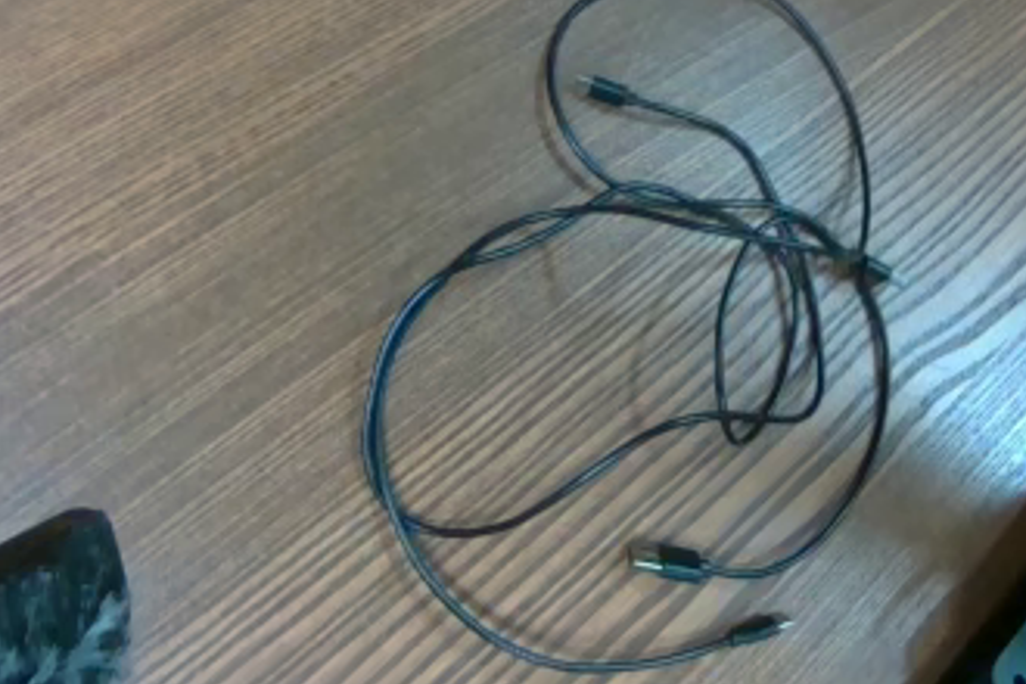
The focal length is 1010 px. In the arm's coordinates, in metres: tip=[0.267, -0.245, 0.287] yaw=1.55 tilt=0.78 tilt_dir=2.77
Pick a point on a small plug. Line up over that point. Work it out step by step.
Small plug: pixel (663, 558)
Where the gripper would land: (352, 502)
Offset right in the image ≈ 0.123 m
Offset up in the image ≈ -0.021 m
Image right, in the arm's axes = (cos(yaw), sin(yaw)) = (cos(1.55), sin(1.55)) = (0.021, 1.000)
Image up, in the arm's axes = (-sin(yaw), cos(yaw)) = (-1.000, 0.021)
Move = offset right * image right + offset up * image up = 0.123 * (0.021, 1.000) + (-0.021) * (-1.000, 0.021) = (0.024, 0.123) m
Target = tip + move = (0.267, -0.245) + (0.024, 0.123) = (0.291, -0.122) m
Length of the move = sqrt(0.024^2 + 0.123^2) = 0.125 m
Already lined up (within 0.02 m)? 0.125 >= 0.02, so no
